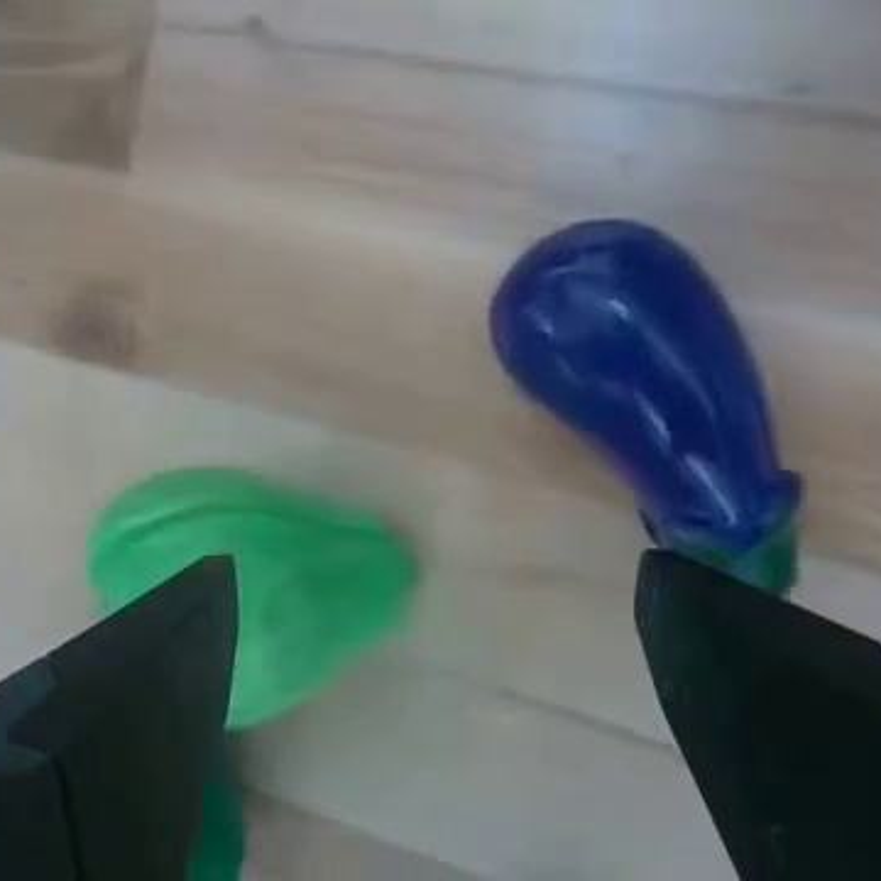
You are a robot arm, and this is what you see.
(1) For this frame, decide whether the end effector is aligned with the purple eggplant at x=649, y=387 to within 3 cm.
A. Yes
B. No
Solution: B
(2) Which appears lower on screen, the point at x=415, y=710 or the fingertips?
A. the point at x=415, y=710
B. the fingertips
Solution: A
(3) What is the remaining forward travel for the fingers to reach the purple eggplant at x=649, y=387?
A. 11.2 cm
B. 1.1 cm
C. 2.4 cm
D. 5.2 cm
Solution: C
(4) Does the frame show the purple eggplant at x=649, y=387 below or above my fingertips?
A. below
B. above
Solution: B
